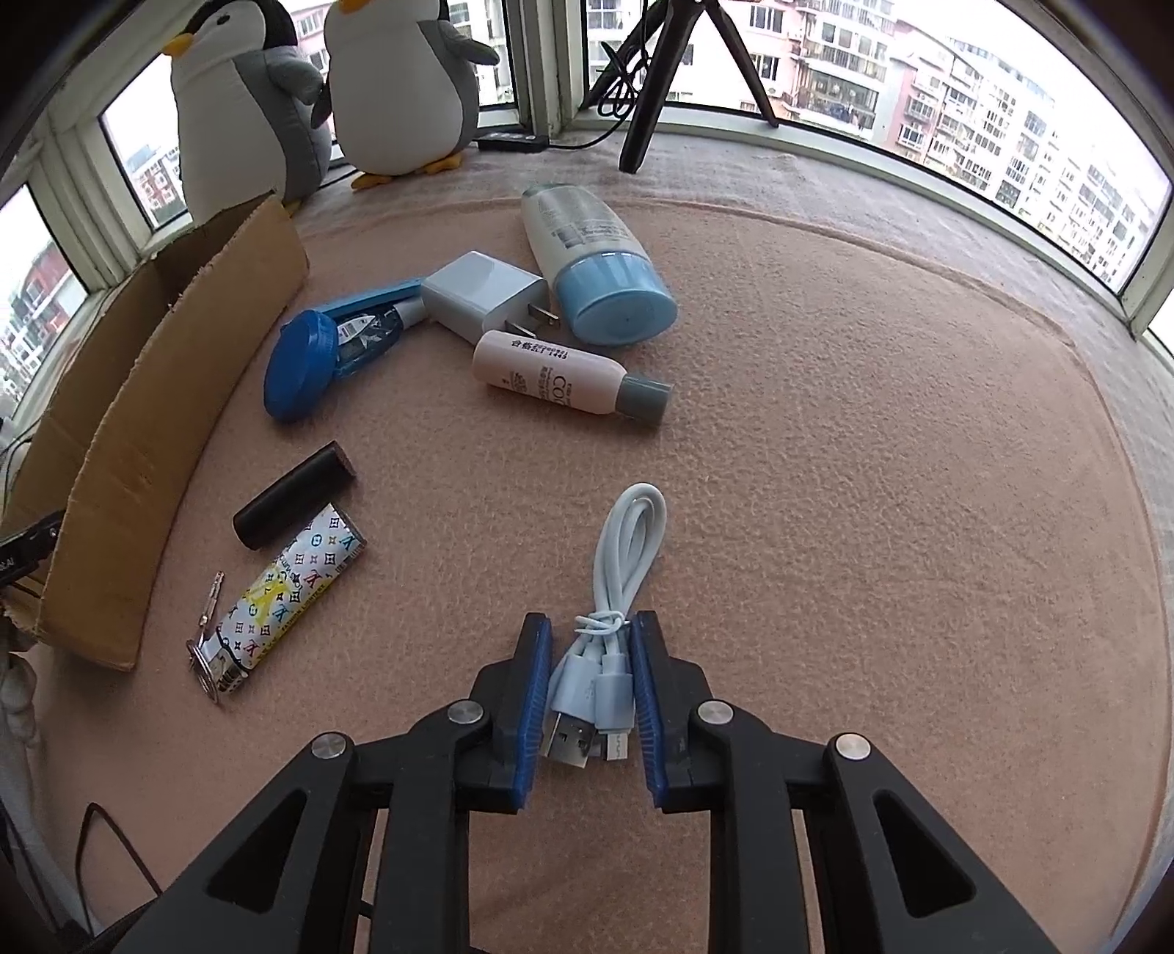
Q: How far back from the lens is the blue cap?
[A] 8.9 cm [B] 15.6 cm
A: [B]
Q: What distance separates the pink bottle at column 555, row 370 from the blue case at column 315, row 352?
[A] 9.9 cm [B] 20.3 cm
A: [A]
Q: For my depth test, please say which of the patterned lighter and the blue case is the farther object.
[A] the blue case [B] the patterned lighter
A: [A]
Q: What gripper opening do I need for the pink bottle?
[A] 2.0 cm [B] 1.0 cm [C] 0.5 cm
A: [A]
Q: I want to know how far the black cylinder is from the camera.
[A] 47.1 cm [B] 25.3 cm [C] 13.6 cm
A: [C]
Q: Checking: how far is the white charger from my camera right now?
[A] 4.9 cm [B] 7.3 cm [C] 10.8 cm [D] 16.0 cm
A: [D]
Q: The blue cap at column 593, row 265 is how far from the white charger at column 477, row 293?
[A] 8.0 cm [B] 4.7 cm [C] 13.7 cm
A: [B]
